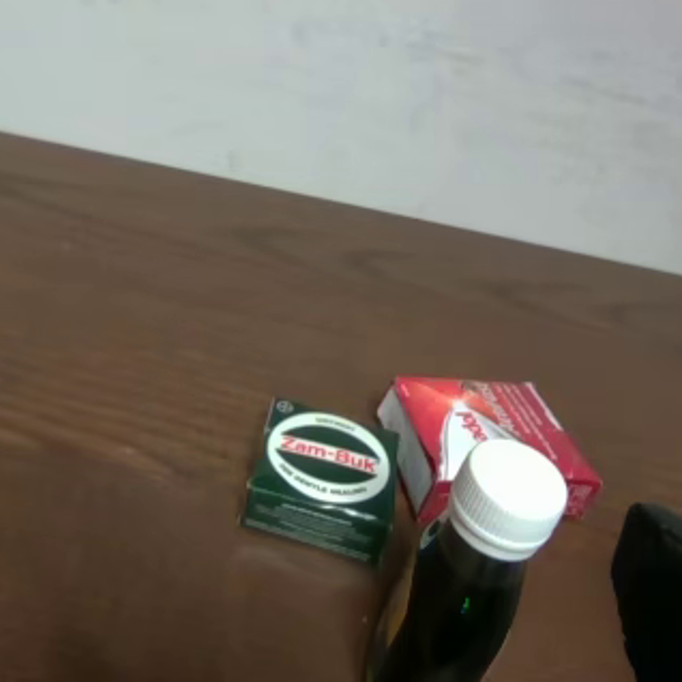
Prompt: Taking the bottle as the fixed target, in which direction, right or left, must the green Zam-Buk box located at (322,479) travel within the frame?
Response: right

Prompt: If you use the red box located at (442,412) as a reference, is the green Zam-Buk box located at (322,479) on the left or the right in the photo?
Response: left

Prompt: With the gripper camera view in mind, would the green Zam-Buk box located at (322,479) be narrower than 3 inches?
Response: Yes

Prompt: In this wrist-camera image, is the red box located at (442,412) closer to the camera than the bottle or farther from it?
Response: farther

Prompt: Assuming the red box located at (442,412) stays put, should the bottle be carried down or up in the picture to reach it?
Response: up

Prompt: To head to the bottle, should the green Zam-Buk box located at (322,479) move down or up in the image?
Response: down

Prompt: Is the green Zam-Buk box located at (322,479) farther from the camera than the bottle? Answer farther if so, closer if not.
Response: farther

